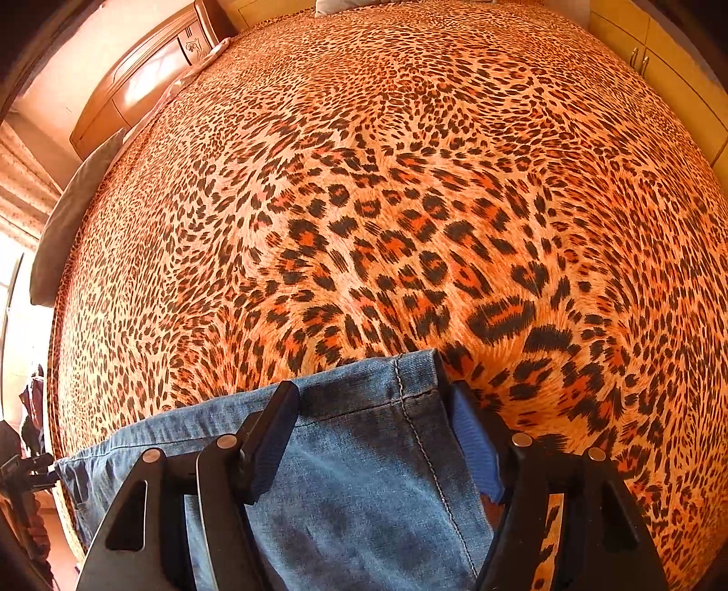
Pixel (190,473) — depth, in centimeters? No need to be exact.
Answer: Pixel (190,473) sits about 6 centimeters away.
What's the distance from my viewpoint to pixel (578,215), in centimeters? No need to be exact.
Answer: It's about 13 centimeters away.
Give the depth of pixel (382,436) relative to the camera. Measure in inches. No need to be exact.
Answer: I'd say 5 inches.
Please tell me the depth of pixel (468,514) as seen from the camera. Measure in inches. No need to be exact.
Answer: Somewhere near 4 inches.
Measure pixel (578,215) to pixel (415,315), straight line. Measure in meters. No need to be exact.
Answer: Close to 0.12 meters.
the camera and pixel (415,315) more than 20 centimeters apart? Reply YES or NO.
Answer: NO
